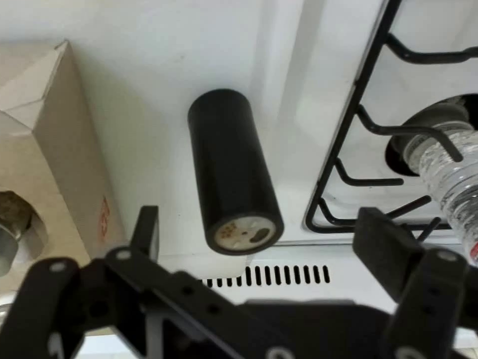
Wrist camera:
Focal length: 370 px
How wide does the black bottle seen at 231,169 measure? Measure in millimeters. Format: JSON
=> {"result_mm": 36}
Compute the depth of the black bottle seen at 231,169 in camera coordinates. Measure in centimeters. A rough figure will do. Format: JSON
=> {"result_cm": 18}
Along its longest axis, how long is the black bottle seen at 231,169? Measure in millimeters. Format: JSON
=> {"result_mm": 96}
